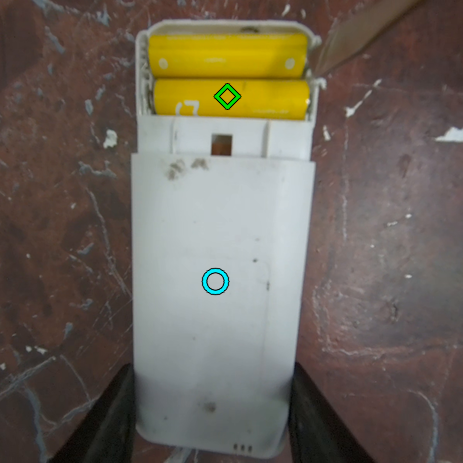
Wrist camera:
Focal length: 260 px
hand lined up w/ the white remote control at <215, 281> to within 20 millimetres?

Nope

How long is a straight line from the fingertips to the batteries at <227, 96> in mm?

Approx. 88 millimetres

